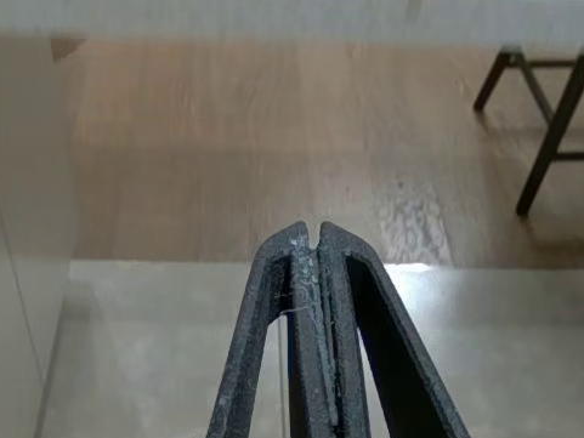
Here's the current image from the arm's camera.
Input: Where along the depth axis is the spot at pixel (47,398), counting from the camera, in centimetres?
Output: It's about 123.7 cm away.
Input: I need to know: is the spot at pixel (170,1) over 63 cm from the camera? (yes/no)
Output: No
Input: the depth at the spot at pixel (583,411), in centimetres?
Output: 130.6 cm from the camera.
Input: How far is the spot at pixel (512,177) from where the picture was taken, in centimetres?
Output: Around 178.5 cm.
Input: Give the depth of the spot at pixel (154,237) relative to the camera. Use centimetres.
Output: Maybe 154.6 cm.
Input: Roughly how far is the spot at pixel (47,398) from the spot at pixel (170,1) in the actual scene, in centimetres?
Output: I get 94.6 cm.
